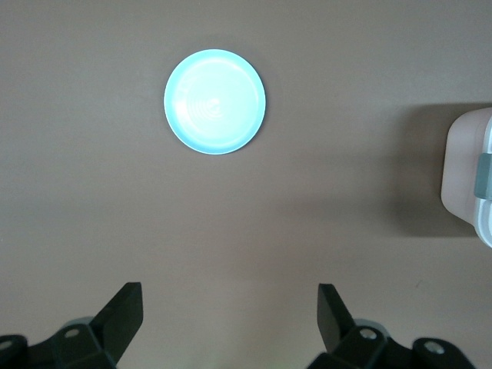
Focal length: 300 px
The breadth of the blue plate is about 7 inches.
